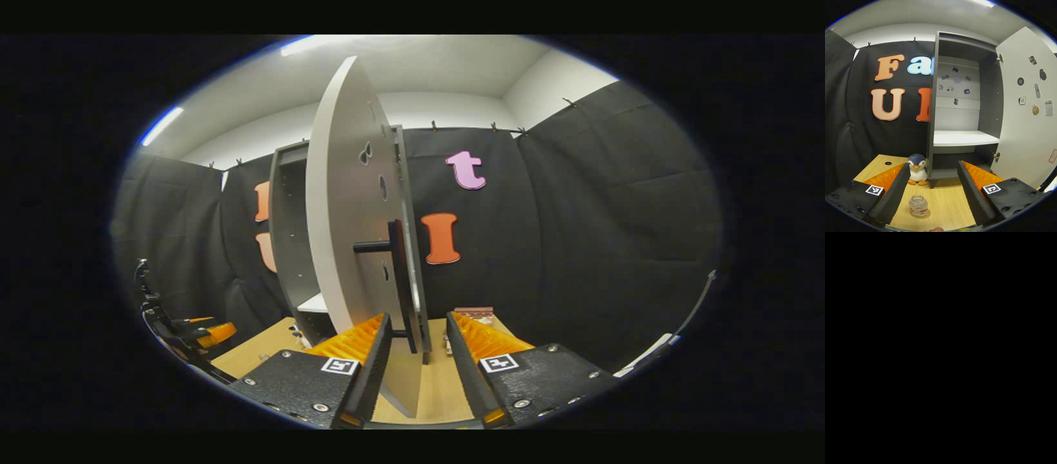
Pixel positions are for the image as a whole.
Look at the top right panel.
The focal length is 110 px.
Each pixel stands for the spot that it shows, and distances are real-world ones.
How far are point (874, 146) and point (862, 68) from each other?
935mm

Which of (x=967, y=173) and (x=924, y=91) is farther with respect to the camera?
(x=924, y=91)

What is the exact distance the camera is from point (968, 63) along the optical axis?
721 mm

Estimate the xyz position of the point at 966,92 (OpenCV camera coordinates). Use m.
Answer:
(0.186, -0.195, 0.720)

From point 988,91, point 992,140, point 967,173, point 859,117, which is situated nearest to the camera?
point 967,173

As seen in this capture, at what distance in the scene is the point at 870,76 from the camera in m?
0.760

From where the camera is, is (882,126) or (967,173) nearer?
(967,173)

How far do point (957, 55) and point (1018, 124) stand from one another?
0.663 metres

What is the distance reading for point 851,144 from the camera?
0.663 meters

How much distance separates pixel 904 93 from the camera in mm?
815

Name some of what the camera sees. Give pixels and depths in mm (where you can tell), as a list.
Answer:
- cabinet door [1032,106]
- wooden worktop [948,203]
- cabinet shelf [963,138]: 486 mm
- toy penguin [917,164]: 457 mm
- glass jar [921,214]

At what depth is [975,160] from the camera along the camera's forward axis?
23.09 inches

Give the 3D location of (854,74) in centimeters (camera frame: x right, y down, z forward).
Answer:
(-87.7, -49.7, 70.1)

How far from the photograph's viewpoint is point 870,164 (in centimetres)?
57.7

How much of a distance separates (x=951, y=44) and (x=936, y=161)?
0.806 meters

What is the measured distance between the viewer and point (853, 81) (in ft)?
2.300

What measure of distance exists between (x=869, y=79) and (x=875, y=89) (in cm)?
14.5

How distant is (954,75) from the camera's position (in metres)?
0.706
